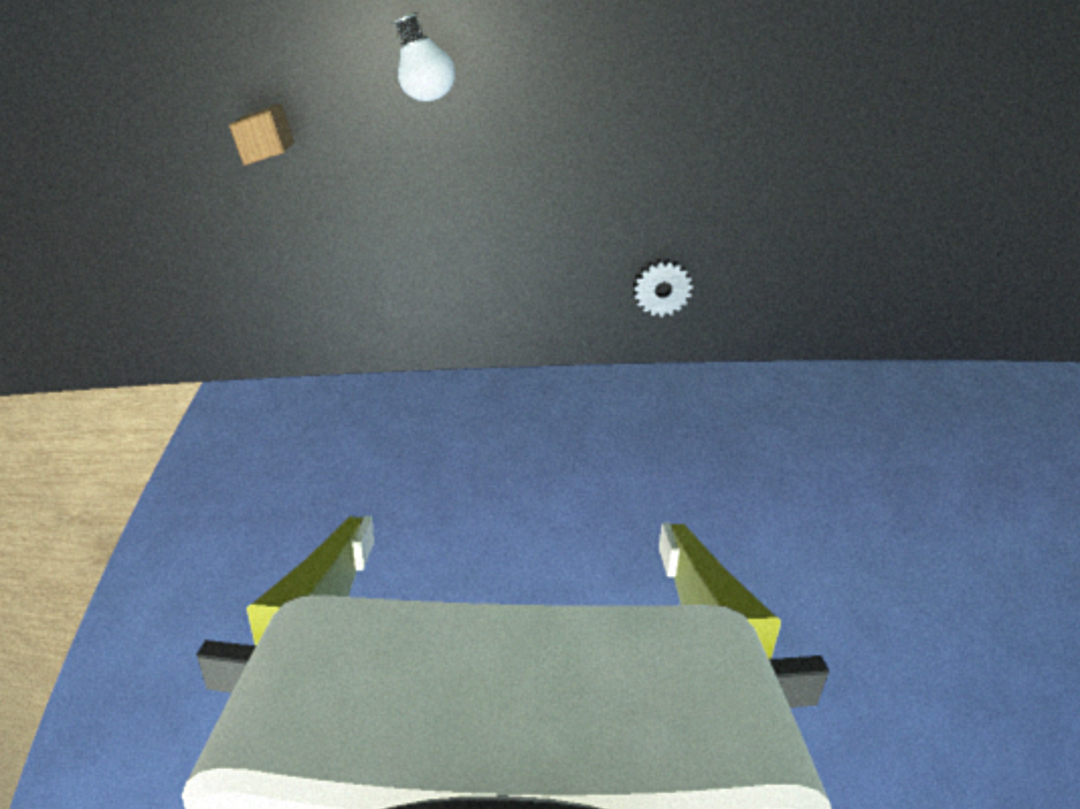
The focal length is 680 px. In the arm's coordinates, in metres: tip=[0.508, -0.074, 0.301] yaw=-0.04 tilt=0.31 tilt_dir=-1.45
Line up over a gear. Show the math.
Gear: pixel (658, 276)
Going straight down, the gripper lands at: (500, 185)
Offset right in the picture ~ 0.109 m
Offset up in the picture ~ -0.061 m
Picture right, in the arm's axes = (cos(yaw), sin(yaw)) = (cos(-0.04), sin(-0.04)) = (0.999, -0.040)
Picture up, in the arm's axes = (-sin(yaw), cos(yaw)) = (0.040, 0.999)
Move = offset right * picture right + offset up * picture up = 0.109 * (0.999, -0.040) + (-0.061) * (0.040, 0.999) = (0.106, -0.065) m
Target = tip + move = (0.508, -0.074) + (0.106, -0.065) = (0.614, -0.139) m
Length of the move = sqrt(0.106**2 + (-0.065)**2) = 0.124 m
Already lined up (within 0.02 m)? 0.124 >= 0.02, so no
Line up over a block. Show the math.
Block: pixel (261, 134)
Going straight down, the gripper lands at: (500, 185)
Offset right in the picture ~ -0.145 m
Offset up in the picture ~ 0.049 m
Picture right, in the arm's axes = (cos(yaw), sin(yaw)) = (cos(-0.04), sin(-0.04)) = (0.999, -0.040)
Picture up, in the arm's axes = (-sin(yaw), cos(yaw)) = (0.040, 0.999)
Move = offset right * picture right + offset up * picture up = -0.145 * (0.999, -0.040) + 0.049 * (0.040, 0.999) = (-0.143, 0.055) m
Target = tip + move = (0.508, -0.074) + (-0.143, 0.055) = (0.365, -0.019) m
Length of the move = sqrt((-0.143)**2 + 0.055**2) = 0.153 m
Already lined up (within 0.02 m)? 0.153 >= 0.02, so no
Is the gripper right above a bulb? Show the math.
Bulb: pixel (421, 63)
Going straight down, the gripper lands at: (500, 185)
Offset right in the picture ~ -0.045 m
Offset up in the picture ~ 0.086 m
Picture right, in the arm's axes = (cos(yaw), sin(yaw)) = (cos(-0.04), sin(-0.04)) = (0.999, -0.040)
Picture up, in the arm's axes = (-sin(yaw), cos(yaw)) = (0.040, 0.999)
Move = offset right * picture right + offset up * picture up = -0.045 * (0.999, -0.040) + 0.086 * (0.040, 0.999) = (-0.042, 0.088) m
Target = tip + move = (0.508, -0.074) + (-0.042, 0.088) = (0.466, 0.014) m
Length of the move = sqrt((-0.042)**2 + 0.088**2) = 0.098 m
Lined up (within 0.02 m)? 0.098 >= 0.02, so no
